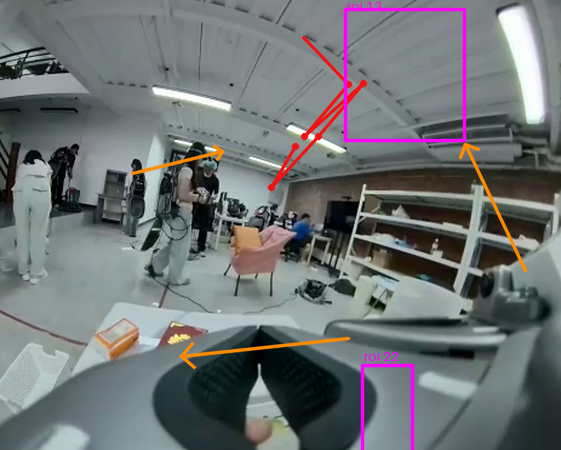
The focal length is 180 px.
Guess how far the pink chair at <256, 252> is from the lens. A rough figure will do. Around 2.0 m.
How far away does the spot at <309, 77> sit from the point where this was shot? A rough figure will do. Around 2.0 m.
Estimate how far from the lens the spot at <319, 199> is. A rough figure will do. Around 5.6 m.
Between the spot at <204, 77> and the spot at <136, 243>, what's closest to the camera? The spot at <204, 77>.
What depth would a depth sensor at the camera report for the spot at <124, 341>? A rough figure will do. Around 0.4 m.
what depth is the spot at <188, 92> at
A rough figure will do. Around 2.0 m.
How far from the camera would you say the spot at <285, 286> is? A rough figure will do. Around 2.7 m.
